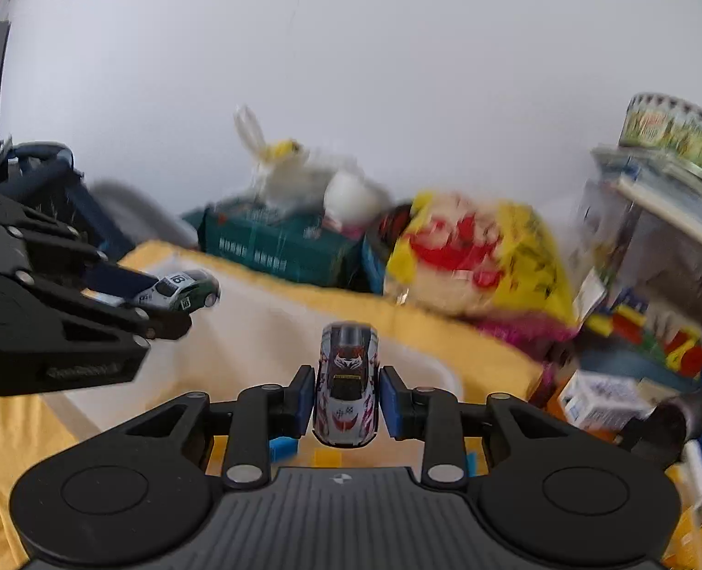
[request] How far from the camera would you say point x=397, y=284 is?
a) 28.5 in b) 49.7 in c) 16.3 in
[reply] c
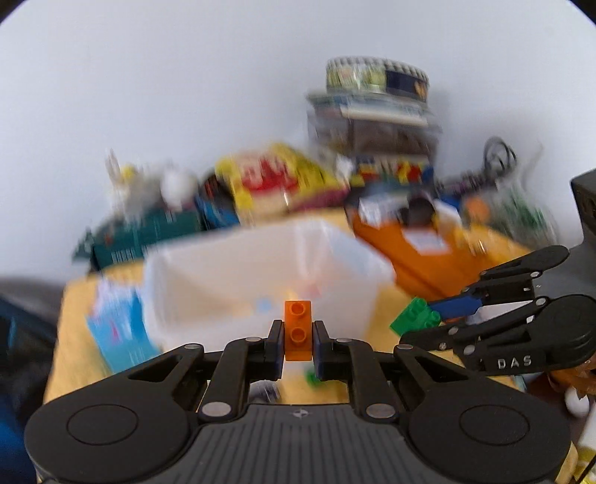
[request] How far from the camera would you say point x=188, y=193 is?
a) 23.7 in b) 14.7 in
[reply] a
